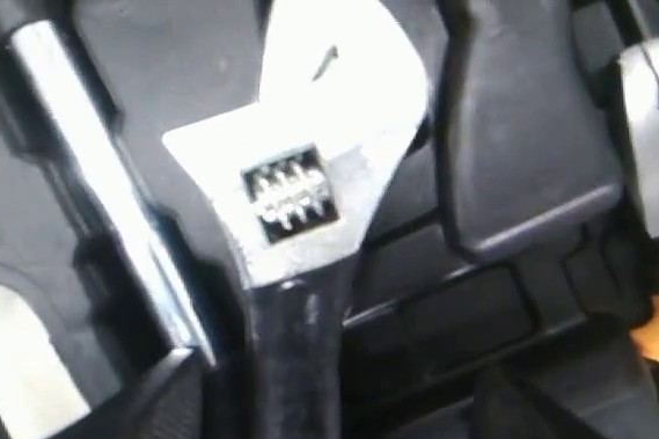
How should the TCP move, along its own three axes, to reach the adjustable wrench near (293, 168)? 0.7 cm left, 5.1 cm up, 0.8 cm forward
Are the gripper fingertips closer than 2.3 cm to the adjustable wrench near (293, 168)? no
